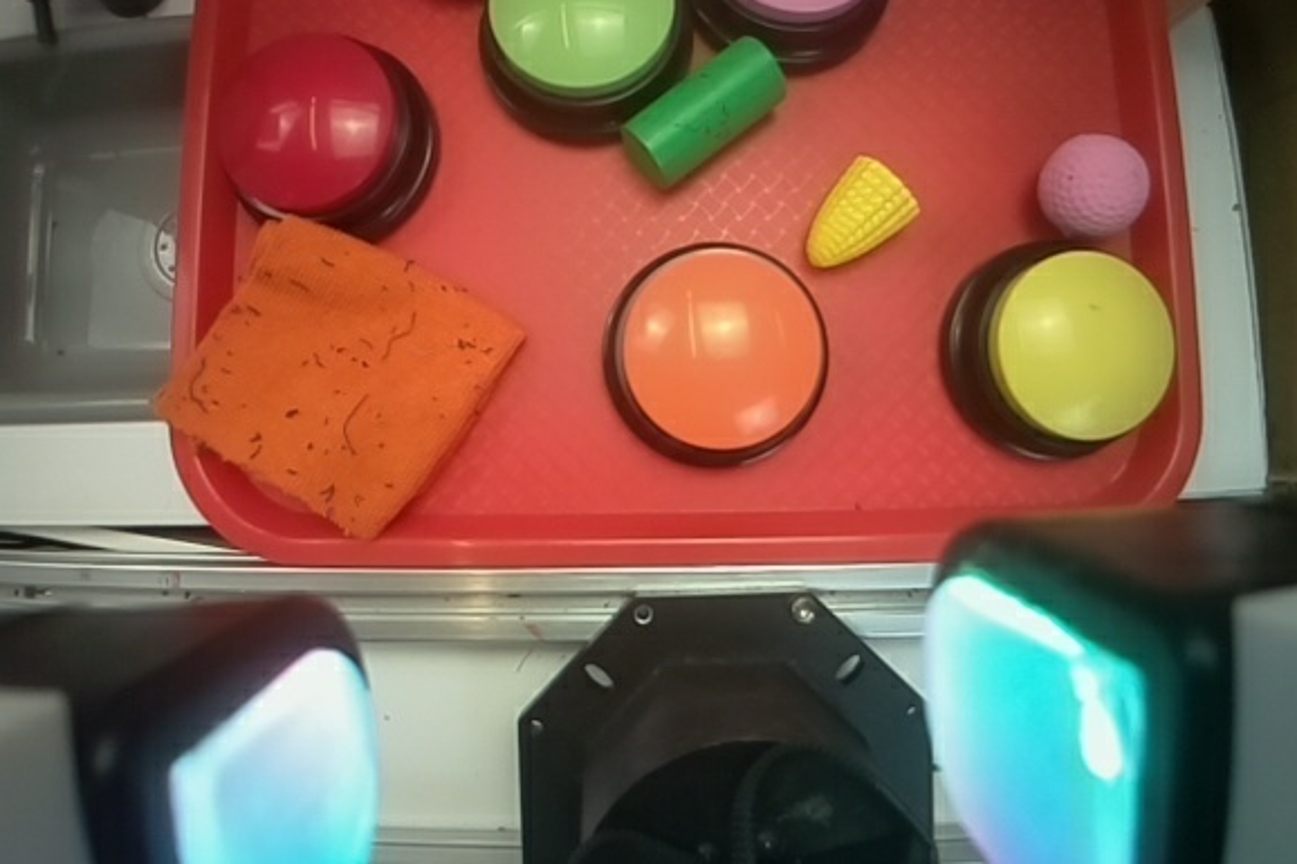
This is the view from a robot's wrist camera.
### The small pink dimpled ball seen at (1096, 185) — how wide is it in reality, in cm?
4.2 centimetres

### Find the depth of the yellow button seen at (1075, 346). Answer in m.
0.268 metres

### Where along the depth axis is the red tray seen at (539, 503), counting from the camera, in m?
0.307 metres

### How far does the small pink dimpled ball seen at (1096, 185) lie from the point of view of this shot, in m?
0.273 metres

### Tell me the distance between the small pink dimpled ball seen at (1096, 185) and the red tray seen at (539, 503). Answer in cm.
25.2 centimetres

